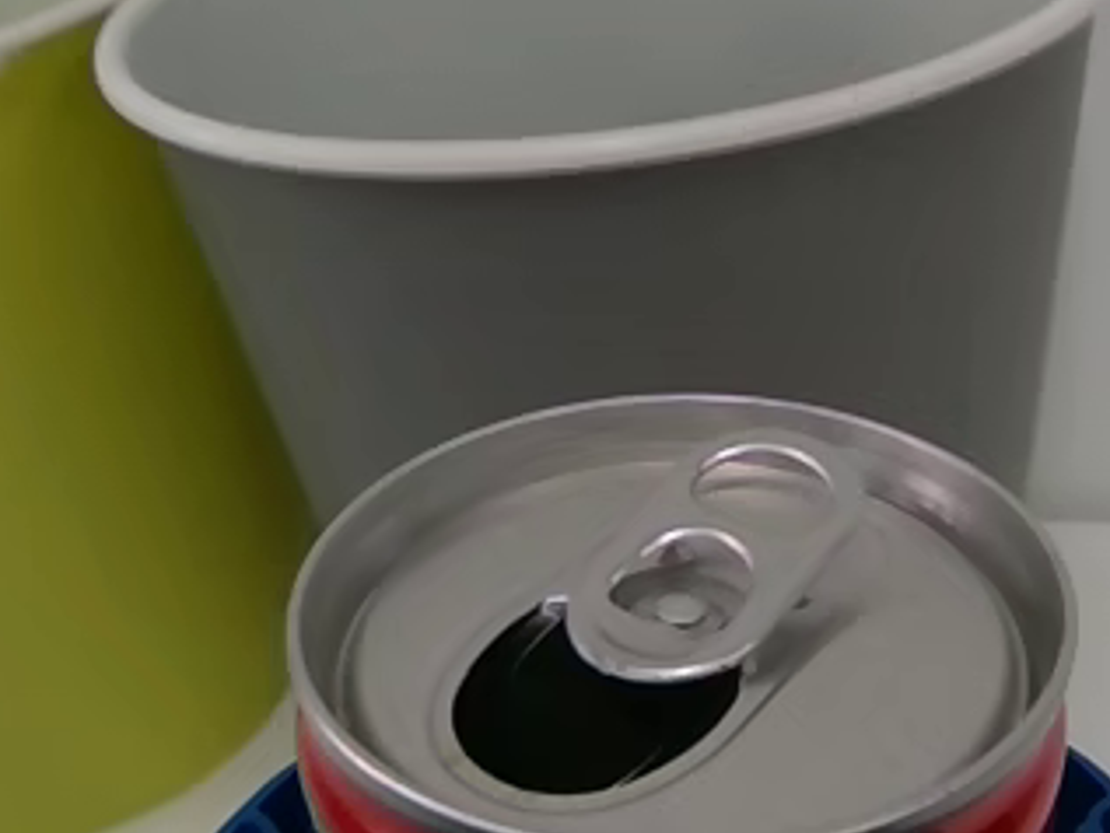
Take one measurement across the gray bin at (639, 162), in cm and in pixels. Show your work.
True span ≈ 16.7 cm
Opposite edges: (181, 195), (1073, 159)
Apparent span = √((1073 - 181)² + (195 - 159)²) = 893 px
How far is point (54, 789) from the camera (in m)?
0.384
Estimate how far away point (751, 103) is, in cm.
38.8
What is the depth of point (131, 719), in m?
0.385
